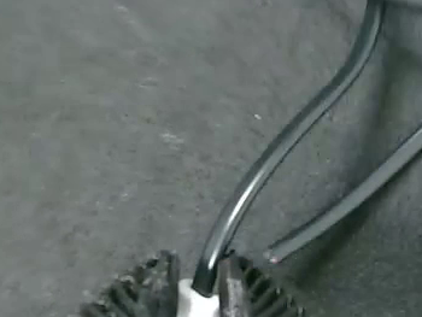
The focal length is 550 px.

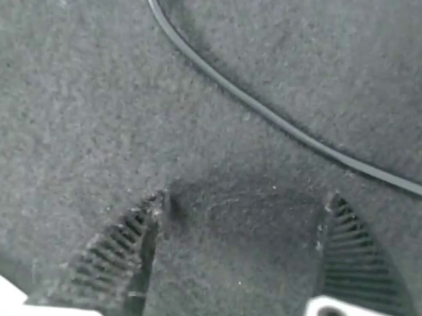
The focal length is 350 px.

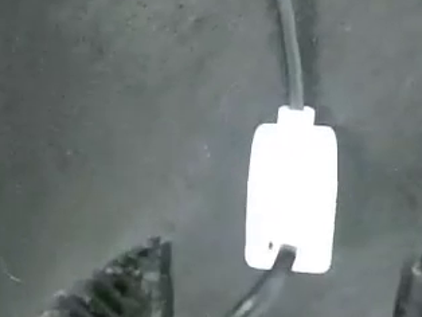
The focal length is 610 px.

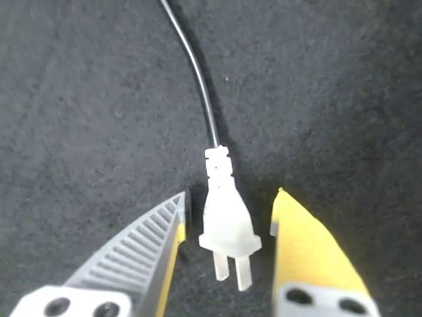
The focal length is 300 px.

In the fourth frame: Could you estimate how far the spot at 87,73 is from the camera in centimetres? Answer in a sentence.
The image puts the spot at 87,73 at a depth of 11.3cm.

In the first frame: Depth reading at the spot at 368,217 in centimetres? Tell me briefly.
From the lens, the spot at 368,217 is about 16.0cm away.

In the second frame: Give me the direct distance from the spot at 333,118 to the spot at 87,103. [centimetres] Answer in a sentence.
The estimated distance from the spot at 87,103 to the spot at 333,118 is 8.4cm.

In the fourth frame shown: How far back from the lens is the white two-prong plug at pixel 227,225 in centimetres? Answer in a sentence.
The camera sees the white two-prong plug at pixel 227,225 at a depth of 10.5cm.

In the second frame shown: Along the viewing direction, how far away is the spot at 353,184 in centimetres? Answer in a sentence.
The distance from the camera to the spot at 353,184 comes out to 12.7cm.

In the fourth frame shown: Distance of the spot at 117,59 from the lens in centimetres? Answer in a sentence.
The range from the camera to the spot at 117,59 is 11.0cm.

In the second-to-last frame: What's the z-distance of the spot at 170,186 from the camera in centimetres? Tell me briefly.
The spot at 170,186 sits 22.4cm from the camera.

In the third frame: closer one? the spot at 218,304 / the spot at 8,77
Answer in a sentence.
Of the spot at 8,77 and the spot at 218,304, the one nearer the lens is the spot at 8,77.

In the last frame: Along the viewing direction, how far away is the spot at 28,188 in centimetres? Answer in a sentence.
The distance from the camera to the spot at 28,188 comes out to 12.8cm.

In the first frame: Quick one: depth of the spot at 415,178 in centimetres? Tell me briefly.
The spot at 415,178 appears at a camera distance of 15.8cm.

